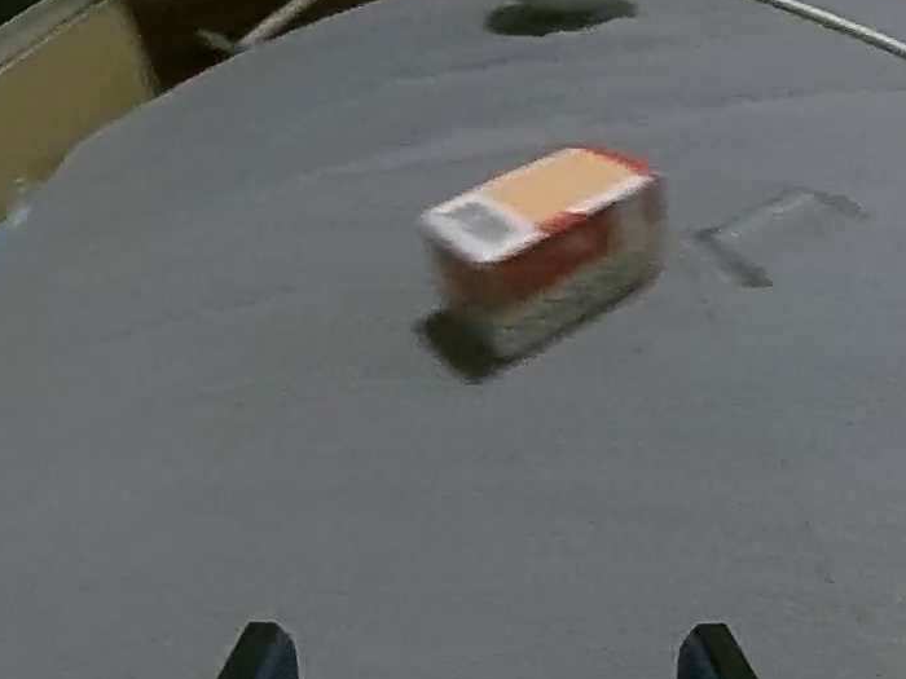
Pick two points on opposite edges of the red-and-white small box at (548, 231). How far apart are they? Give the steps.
True span ~ 6.3 cm
Endpoints: (517, 170), (590, 314)
Span in the image = sqrt((590 - 517)**2 + (314 - 170)**2) = 161 px
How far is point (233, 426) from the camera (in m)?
0.30
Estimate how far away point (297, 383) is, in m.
0.31
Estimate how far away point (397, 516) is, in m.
0.26
